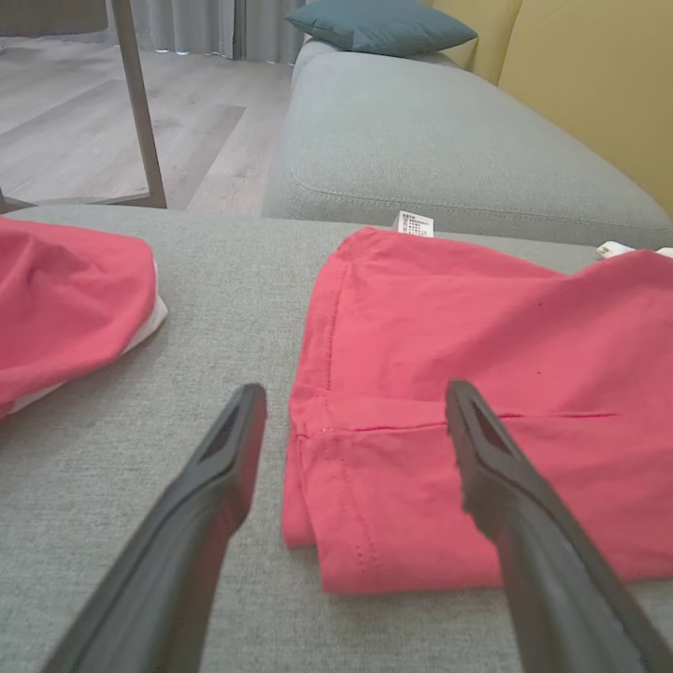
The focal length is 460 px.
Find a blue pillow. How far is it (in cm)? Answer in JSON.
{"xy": [376, 26], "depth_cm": 138.2}
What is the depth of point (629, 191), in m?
0.640
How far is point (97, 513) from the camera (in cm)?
16.1
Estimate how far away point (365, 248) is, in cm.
30.4
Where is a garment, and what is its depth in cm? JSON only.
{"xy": [663, 375], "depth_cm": 23.8}
